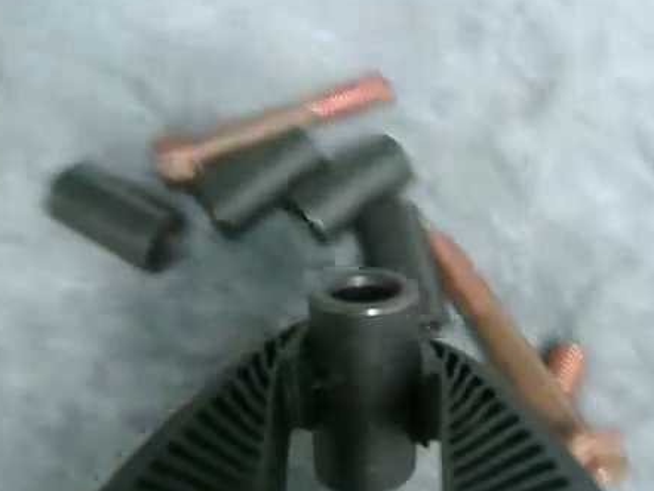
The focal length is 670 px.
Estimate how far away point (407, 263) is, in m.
0.17
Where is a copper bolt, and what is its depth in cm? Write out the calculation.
Pixel: (180, 156)
Edges: (157, 164), (393, 94)
Size in pixels = sqrt((393 - 157)^2 + (164 - 94)^2) = 246 px
True size: about 7.3 cm
Depth = focal length * true size / size in pixels = 670 * 7.3 / 246 = 19.9 cm
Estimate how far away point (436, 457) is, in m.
0.16
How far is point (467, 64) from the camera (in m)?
0.22
